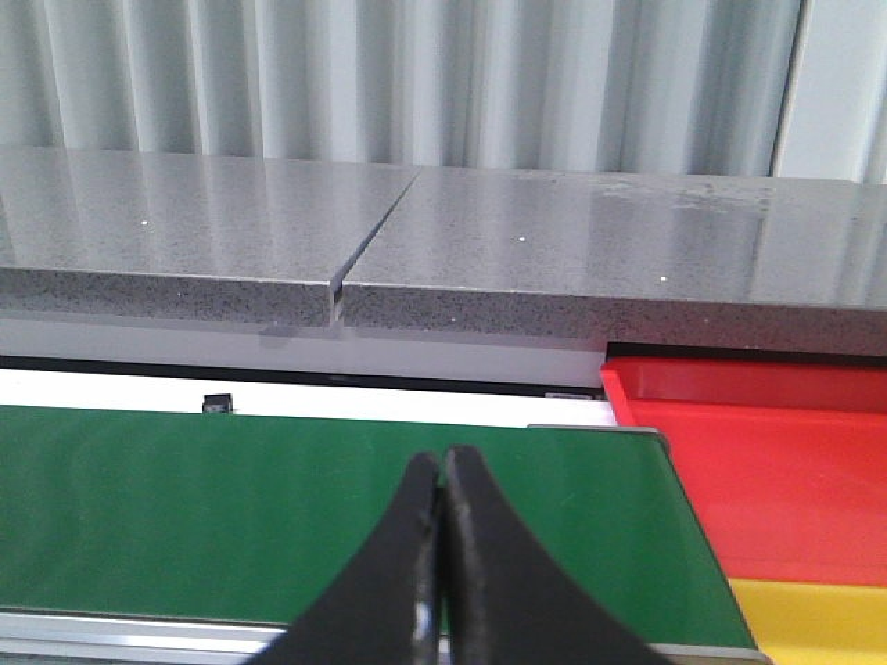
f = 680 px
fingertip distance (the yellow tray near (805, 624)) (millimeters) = 301
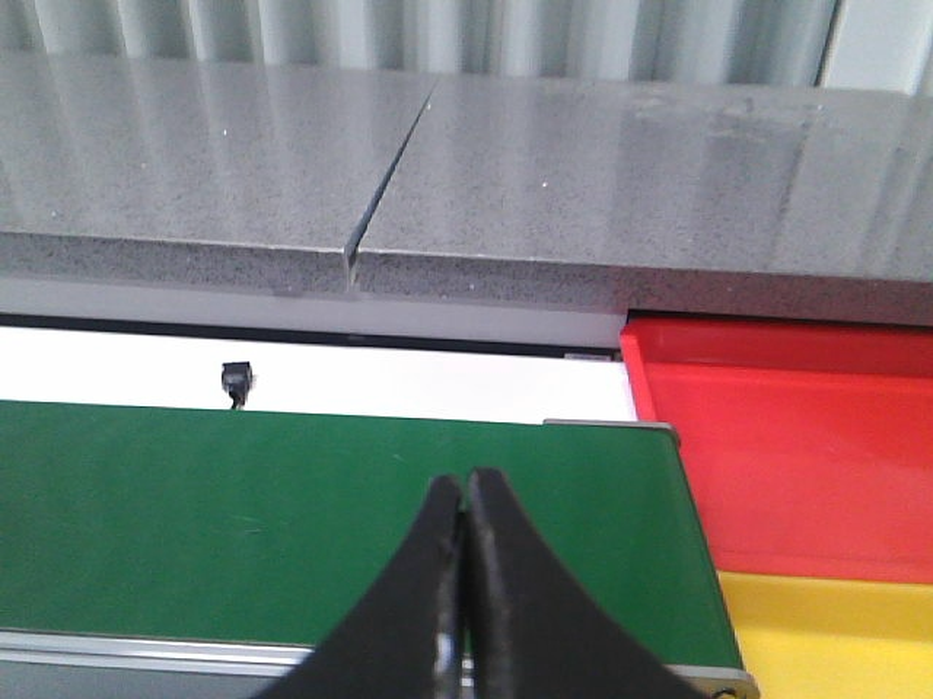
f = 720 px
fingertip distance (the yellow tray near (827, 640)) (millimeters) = 349
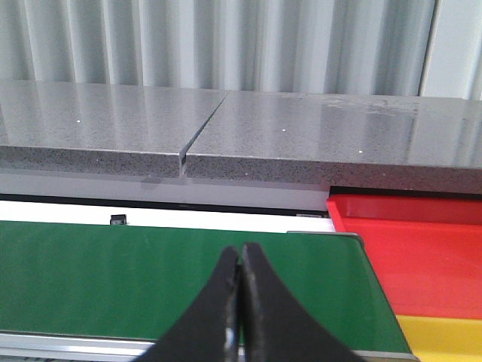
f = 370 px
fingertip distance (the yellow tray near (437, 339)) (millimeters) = 301
